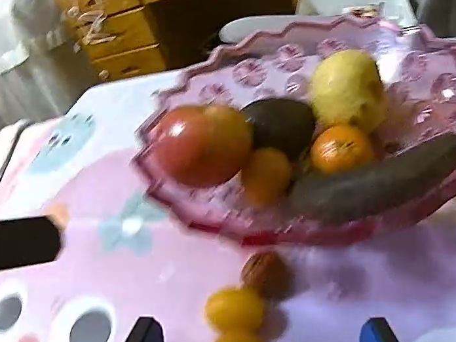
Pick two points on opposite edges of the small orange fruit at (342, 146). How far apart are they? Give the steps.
True size ≈ 4.6 cm
Endpoints: (310, 157), (368, 139)
Size in pixels = sqrt((368 - 310)^2 + (157 - 139)^2) = 61 px
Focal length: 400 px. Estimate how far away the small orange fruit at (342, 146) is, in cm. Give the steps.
Distance = focal length * true size / size in pixels = 400 * 4.6 / 61 = 30.2 cm
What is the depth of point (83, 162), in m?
0.432
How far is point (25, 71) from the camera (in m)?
1.316
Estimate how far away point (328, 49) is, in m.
0.366
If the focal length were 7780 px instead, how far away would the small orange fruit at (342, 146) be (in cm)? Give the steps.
Distance = focal length * true size / size in pixels = 7780 * 4.6 / 61 = 586.7 cm
